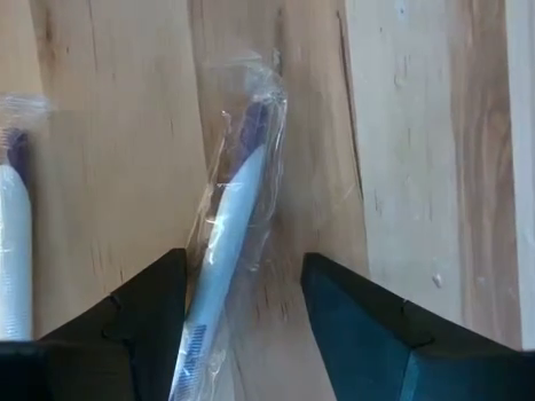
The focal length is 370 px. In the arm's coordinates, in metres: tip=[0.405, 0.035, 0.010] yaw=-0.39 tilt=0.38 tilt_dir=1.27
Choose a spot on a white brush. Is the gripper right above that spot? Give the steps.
White brush: at (227, 235)
Going straight down, the gripper lands at: (247, 274)
Gap right in the image ~ -0.006 m
Gap up in the image ~ 0.012 m
Image right, in the arm's axes = (cos(yaw), sin(yaw)) = (cos(-0.39), sin(-0.39)) = (0.925, -0.380)
Image up, in the arm's axes = (-sin(yaw), cos(yaw)) = (0.380, 0.925)
Move = gap right * image right + gap up * image up = -0.006 * (0.925, -0.380) + 0.012 * (0.380, 0.925) = (-0.001, 0.013) m
New position = tip + move = (0.405, 0.035) + (-0.001, 0.013) = (0.404, 0.048) m
Distance to move = sqrt((-0.001)**2 + 0.013**2) = 0.013 m
Lined up (within 0.02 m)? 0.013 < 0.02, so yes
